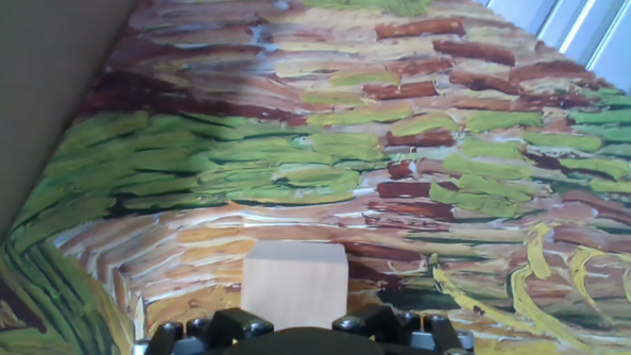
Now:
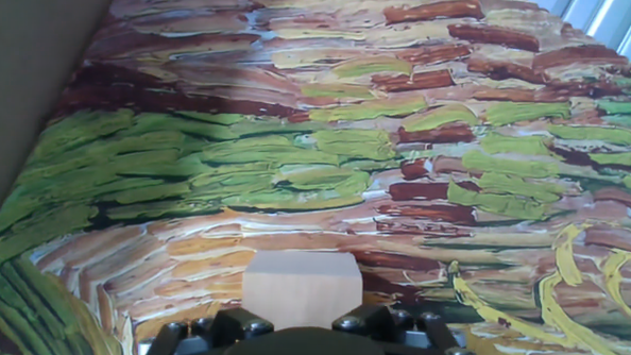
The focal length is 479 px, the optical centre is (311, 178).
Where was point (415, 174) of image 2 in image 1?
[401, 175]
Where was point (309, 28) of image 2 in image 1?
[308, 41]
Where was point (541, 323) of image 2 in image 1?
[512, 312]
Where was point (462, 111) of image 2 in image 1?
[444, 118]
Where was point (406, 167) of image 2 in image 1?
[392, 168]
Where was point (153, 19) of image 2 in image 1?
[168, 31]
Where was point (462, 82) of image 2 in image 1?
[444, 92]
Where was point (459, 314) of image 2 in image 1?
[437, 301]
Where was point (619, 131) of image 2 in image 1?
[587, 139]
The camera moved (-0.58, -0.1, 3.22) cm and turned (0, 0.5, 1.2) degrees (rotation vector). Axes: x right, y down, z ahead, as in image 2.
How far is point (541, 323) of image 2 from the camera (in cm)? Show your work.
In image 1: (512, 312)
Lens distortion: small
With the camera's turn undone = (512, 312) rotated by (0, -0.5, -1.2) degrees = (510, 307)
Parallax in x = 510 - 541 = -31 px
Pixels from centre = 510 - 311 = 199 px
Depth = (focal length × move right - pixels from centre × move ahead) / parallax = (479 × (-0.58) - 199 × 3.22) / (-31) = (-277.82 - 640.78) / (-31) = -918.6 / (-31) = 29.6 cm
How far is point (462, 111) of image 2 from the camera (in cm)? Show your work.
In image 1: (444, 118)
Lens distortion: small
With the camera's turn undone = (444, 118) rotated by (0, -0.5, -1.2) degrees = (438, 115)
Parallax in x = 438 - 462 = -24 px
Pixels from centre = 438 - 311 = 127 px
Depth = (focal length × move right - pixels from centre × move ahead) / parallax = (479 × (-0.58) - 127 × 3.22) / (-24) = (-277.82 - 408.94) / (-24) = -686.76 / (-24) = 28.6 cm
